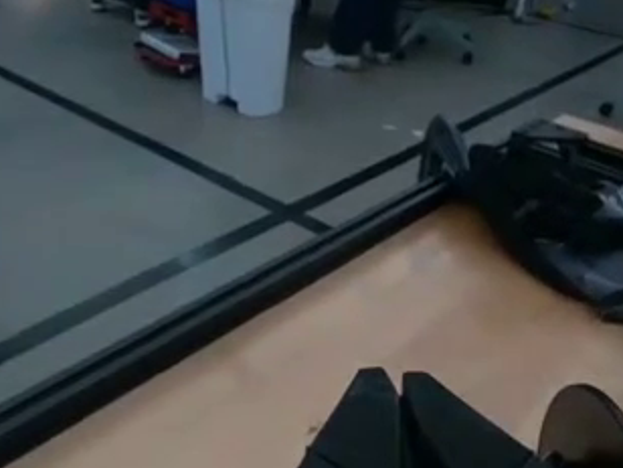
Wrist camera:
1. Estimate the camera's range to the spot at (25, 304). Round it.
164 cm
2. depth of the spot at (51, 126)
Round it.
258 cm
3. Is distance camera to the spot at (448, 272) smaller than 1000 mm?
Yes
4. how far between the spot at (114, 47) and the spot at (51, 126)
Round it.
103 cm
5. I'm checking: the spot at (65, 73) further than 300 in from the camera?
No
